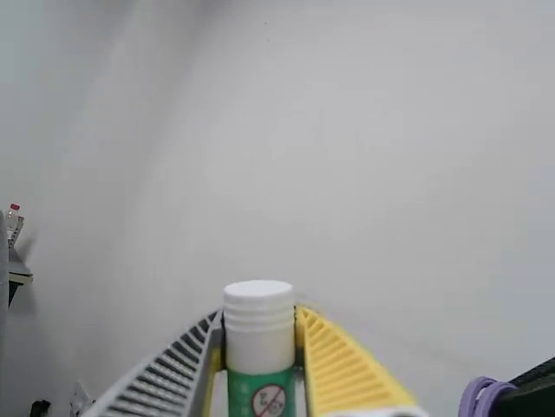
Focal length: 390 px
Q1. Is the separation between the glue stick at <257, 348> and the camera under 6 cm?
A1. nope

Q2. The surface at <271, 392> is how far from the camera?
A2. 10.7 cm

Q3. Find the depth of the surface at <245, 361>.
A3. 10.7 cm

Q4. Between the surface at <245, 361> and the glue stick at <257, 348>, how far is it?
A4. 0.5 cm

